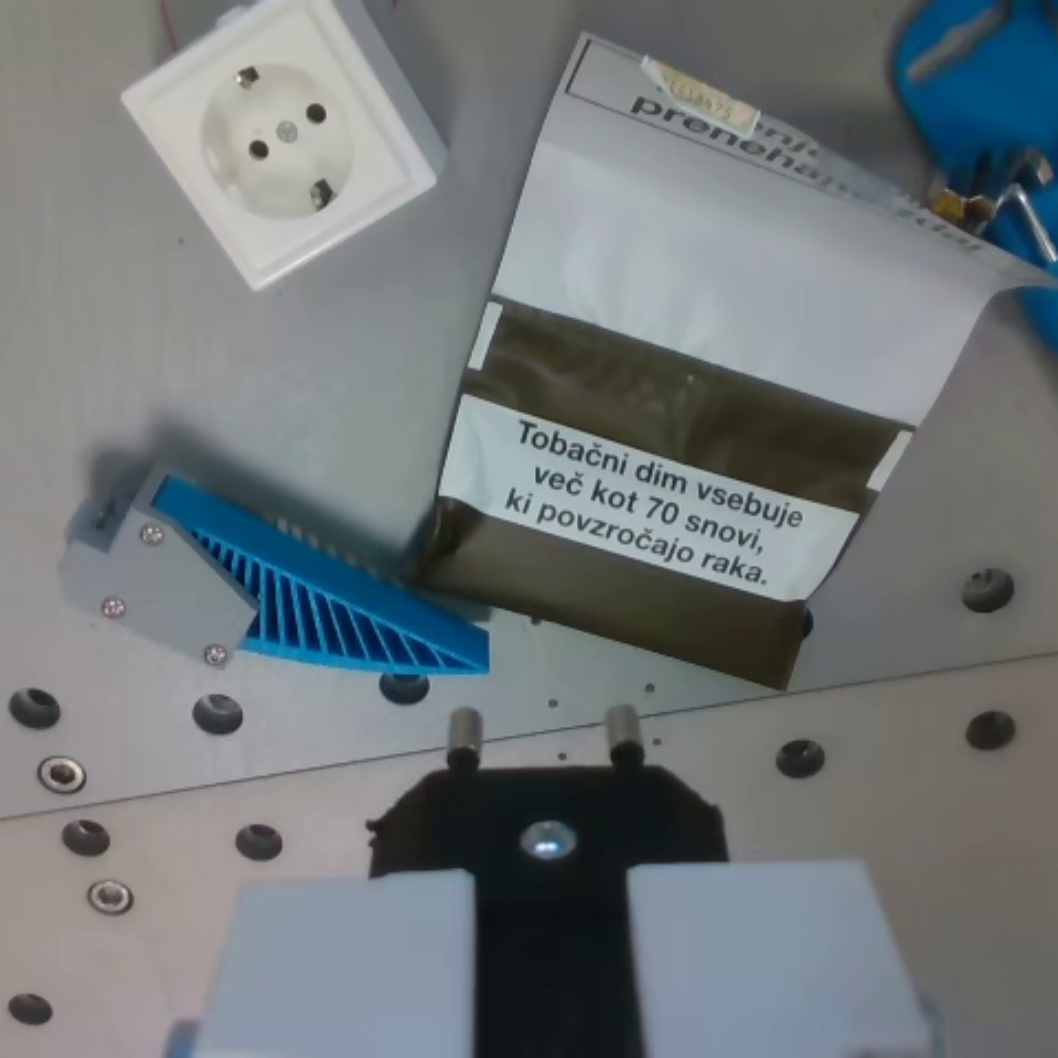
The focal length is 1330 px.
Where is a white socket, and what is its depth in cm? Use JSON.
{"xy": [289, 126], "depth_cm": 36.5}
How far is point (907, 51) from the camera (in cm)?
39.3
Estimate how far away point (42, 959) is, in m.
0.544
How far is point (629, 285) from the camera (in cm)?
41.2
